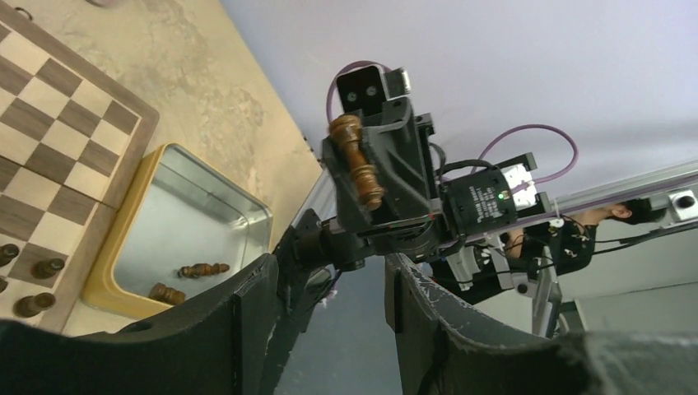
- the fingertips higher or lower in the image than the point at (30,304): Higher.
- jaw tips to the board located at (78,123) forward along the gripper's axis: 0.210 m.
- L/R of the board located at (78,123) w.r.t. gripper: Left.
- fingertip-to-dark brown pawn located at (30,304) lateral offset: Left 0.236 m.
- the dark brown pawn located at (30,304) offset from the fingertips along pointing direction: 0.039 m.
